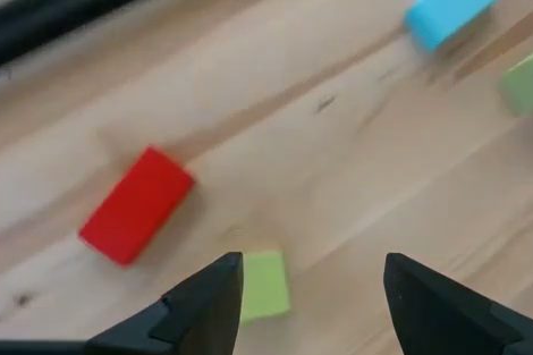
Q1. From this camera angle, which side of the red block near (146, 194) should you avoid searching to find the green block near (265, 296): right or left?
A1. left

Q2. Would pulling the red block near (146, 194) toward the green block near (265, 296) mean dragging it to the left in the image?
A2. no

